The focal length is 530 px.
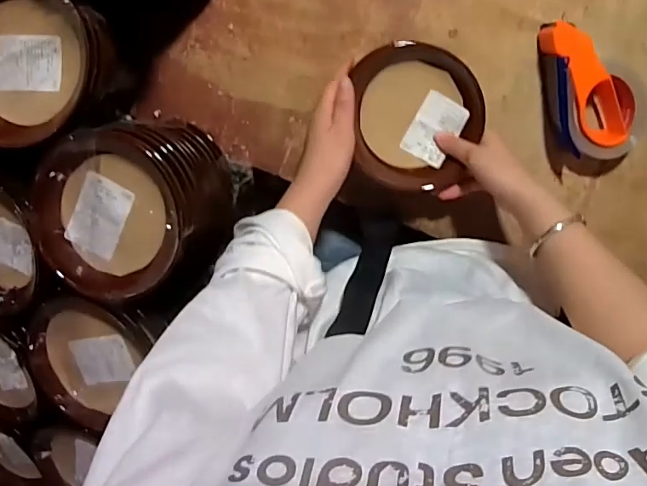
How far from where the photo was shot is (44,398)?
45.8 cm

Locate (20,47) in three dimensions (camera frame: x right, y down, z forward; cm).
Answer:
(-27.0, -16.0, 38.1)

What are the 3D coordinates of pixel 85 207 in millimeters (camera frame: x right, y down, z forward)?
(-211, -25, 432)

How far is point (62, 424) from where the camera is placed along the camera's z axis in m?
0.47

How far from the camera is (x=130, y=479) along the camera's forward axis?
24.1 cm

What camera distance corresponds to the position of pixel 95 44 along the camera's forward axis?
0.38 metres

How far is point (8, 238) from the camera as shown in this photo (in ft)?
1.51

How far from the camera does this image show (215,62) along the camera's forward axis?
0.57 metres

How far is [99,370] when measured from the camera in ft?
1.56

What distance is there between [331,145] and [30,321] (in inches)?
13.23

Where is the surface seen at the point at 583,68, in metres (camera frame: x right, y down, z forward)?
(0.276, -0.174, 0.480)

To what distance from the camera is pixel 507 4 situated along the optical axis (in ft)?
1.71

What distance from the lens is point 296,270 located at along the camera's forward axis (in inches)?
16.14
